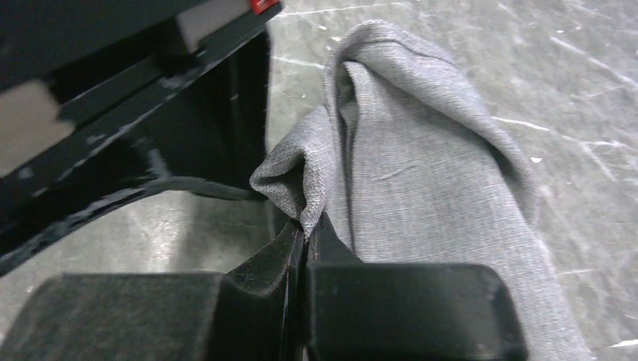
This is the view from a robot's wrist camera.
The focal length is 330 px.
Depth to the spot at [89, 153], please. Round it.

The spot at [89, 153] is at a depth of 2 in.

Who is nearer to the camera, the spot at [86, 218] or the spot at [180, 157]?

Of the spot at [86, 218] and the spot at [180, 157], the camera is closer to the spot at [86, 218].

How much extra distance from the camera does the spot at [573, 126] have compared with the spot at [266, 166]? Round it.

How much farther the spot at [573, 126] is than the spot at [266, 166] from the camera: 3 in.

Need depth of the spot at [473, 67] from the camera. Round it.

The range from the camera to the spot at [473, 67] is 8 in.

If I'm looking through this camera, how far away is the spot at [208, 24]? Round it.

From where the picture was taken, the spot at [208, 24] is about 3 in away.

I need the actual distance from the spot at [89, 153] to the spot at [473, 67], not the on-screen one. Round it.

The spot at [89, 153] and the spot at [473, 67] are 9 in apart.

